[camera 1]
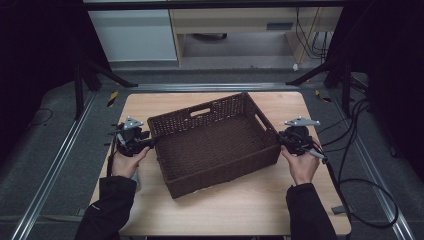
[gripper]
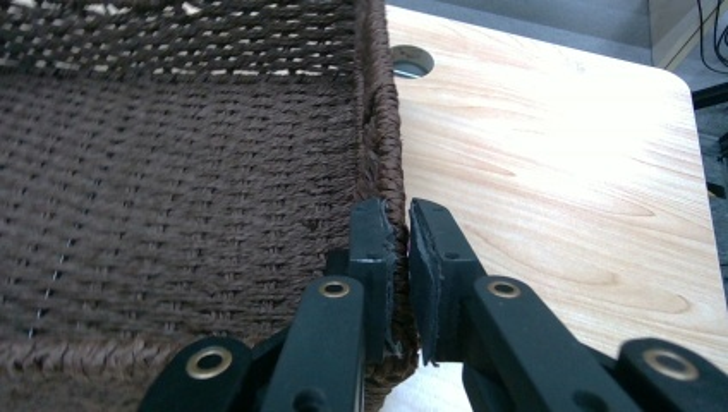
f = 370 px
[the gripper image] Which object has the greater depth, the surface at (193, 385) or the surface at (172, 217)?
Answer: The surface at (172, 217).
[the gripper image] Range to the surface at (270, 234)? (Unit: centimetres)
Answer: 21.9cm.
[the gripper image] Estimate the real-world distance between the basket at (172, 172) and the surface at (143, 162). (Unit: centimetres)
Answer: 2.4cm.
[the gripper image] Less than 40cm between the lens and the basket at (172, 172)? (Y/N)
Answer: Y.
